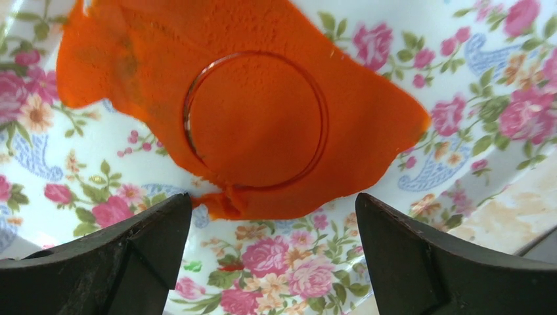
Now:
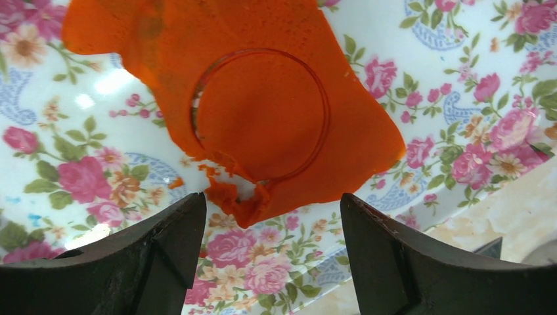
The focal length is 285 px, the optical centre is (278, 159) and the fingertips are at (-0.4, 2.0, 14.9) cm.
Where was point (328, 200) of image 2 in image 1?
[352, 191]
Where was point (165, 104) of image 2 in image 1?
[160, 133]
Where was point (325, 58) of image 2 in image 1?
[302, 43]
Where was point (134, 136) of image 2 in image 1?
[144, 169]
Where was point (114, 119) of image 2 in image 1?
[123, 158]
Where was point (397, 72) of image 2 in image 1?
[393, 33]
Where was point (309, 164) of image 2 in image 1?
[319, 159]
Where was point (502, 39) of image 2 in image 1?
out of view
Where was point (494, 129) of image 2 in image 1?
[548, 64]
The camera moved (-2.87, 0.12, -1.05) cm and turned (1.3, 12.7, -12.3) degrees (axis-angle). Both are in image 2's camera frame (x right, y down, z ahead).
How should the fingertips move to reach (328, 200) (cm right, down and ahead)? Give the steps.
Same point in image 1: (352, 191)
Lens distortion: small
Corrected for the turn = (352, 191) rotated by (-1.3, -12.7, 12.3) degrees = (279, 205)
Shift in x = 279 - 328 = -49 px
Pixels from centre = 279 - 278 = 1 px
Depth = (focal length · move right - pixels from centre · move ahead) / shift = (285 · (-2.87) - 1 · (-1.05)) / (-49) = (-817.95 - (-1.05)) / (-49) = -816.9 / (-49) = 16.7 cm
Right of the camera = (x - centre x) · depth / focal length = (328 - 278) · 16.7 / 285 = 2.9 cm
Down from the camera = (y - centre y) · depth / focal length = (200 - 159) · 16.7 / 285 = 2.4 cm
From the fingertips = (right, down, depth) - fingertips = (2.9, 2.4, 16.7) - (-0.4, 2.0, 14.9) = (3.3, 0.4, 1.8) cm
Between the fingers? maybe
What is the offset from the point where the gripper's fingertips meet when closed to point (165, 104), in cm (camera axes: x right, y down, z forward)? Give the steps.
Same point in image 1: (160, 133)
Lens distortion: small
Corrected for the turn = (160, 133) rotated by (-1.3, -12.7, 12.3) degrees = (87, 102)
Shift in x = 87 - 165 = -78 px
Pixels from centre = 87 - 278 = -191 px
Depth = (focal length · move right - pixels from centre · move ahead) / shift = (285 · (-2.87) - (-191) · (-1.05)) / (-78) = (-817.95 - 200.55) / (-78) = -1018.5 / (-78) = 13.1 cm
Right of the camera = (x - centre x) · depth / focal length = (165 - 278) · 13.1 / 285 = -5.2 cm
Down from the camera = (y - centre y) · depth / focal length = (104 - 159) · 13.1 / 285 = -2.5 cm
From the fingertips = (right, down, depth) - fingertips = (-5.2, -2.5, 13.1) - (-0.4, 2.0, 14.9) = (-4.8, -4.5, -1.8) cm
Between the fingers? no
